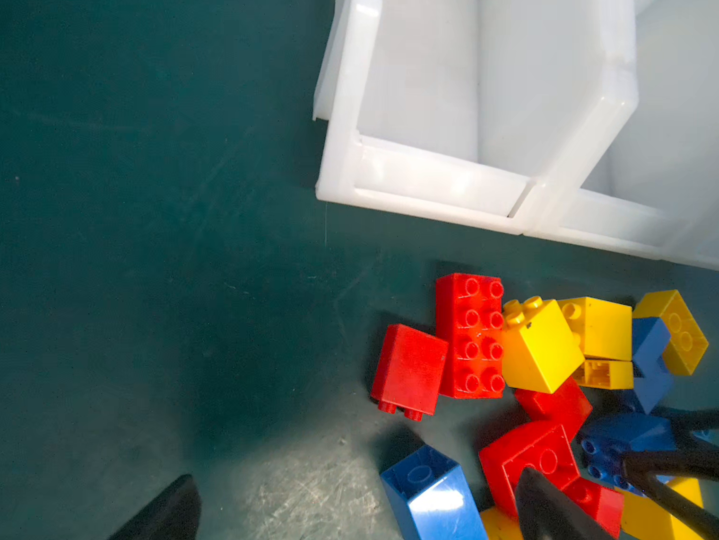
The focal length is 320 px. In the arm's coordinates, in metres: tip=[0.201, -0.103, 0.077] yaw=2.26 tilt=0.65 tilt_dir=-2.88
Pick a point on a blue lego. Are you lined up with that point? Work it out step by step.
Blue lego: at (428, 491)
Going straight down, the gripper lands at: (308, 418)
Error right in the image ≈ 0.050 m
Error up in the image ≈ -0.027 m
Image right, in the arm's axes = (cos(yaw), sin(yaw)) = (cos(2.26), sin(2.26)) = (-0.636, 0.772)
Image up, in the arm's axes = (-sin(yaw), cos(yaw)) = (-0.772, -0.636)
Move = error right · image right + error up · image up = 0.050 · (-0.636, 0.772) + (-0.027) · (-0.772, -0.636) = (-0.011, 0.056) m
New position = tip + move = (0.201, -0.103) + (-0.011, 0.056) = (0.190, -0.047) m
Distance to move = √((-0.011)² + 0.056²) = 0.057 m
Lined up (within 0.02 m)? 0.057 ≥ 0.02, so no
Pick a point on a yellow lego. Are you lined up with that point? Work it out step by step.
Yellow lego: at (661, 304)
Going straight down, the gripper lands at: (308, 418)
Error right in the image ≈ 0.247 m
Error up in the image ≈ 0.059 m
Image right, in the arm's axes = (cos(yaw), sin(yaw)) = (cos(2.26), sin(2.26)) = (-0.636, 0.772)
Image up, in the arm's axes = (-sin(yaw), cos(yaw)) = (-0.772, -0.636)
Move = error right · image right + error up · image up = 0.247 · (-0.636, 0.772) + 0.059 · (-0.772, -0.636) = (-0.203, 0.153) m
New position = tip + move = (0.201, -0.103) + (-0.203, 0.153) = (-0.002, 0.050) m
Distance to move = √((-0.203)² + 0.153²) = 0.254 m
Lined up (within 0.02 m)? 0.254 ≥ 0.02, so no
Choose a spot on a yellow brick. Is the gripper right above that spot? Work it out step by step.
Yellow brick: at (598, 319)
Going straight down, the gripper lands at: (308, 418)
Error right in the image ≈ 0.166 m
Error up in the image ≈ 0.047 m
Image right, in the arm's axes = (cos(yaw), sin(yaw)) = (cos(2.26), sin(2.26)) = (-0.636, 0.772)
Image up, in the arm's axes = (-sin(yaw), cos(yaw)) = (-0.772, -0.636)
Move = error right · image right + error up · image up = 0.166 · (-0.636, 0.772) + 0.047 · (-0.772, -0.636) = (-0.142, 0.098) m
New position = tip + move = (0.201, -0.103) + (-0.142, 0.098) = (0.059, -0.005) m
Distance to move = √((-0.142)² + 0.098²) = 0.173 m
Lined up (within 0.02 m)? 0.173 ≥ 0.02, so no
